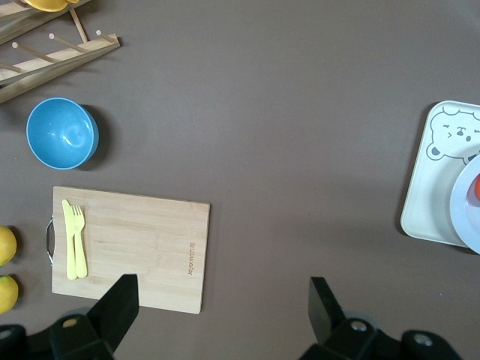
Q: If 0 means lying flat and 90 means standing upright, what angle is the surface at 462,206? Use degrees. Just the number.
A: 1
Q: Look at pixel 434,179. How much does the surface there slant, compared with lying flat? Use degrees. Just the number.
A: 1
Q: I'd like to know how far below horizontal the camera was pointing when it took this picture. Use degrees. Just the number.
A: 83
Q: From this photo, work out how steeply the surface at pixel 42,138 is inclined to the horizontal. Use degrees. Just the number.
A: 51
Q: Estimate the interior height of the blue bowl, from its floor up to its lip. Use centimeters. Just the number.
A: 4.0
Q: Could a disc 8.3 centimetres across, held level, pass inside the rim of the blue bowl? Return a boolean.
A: True
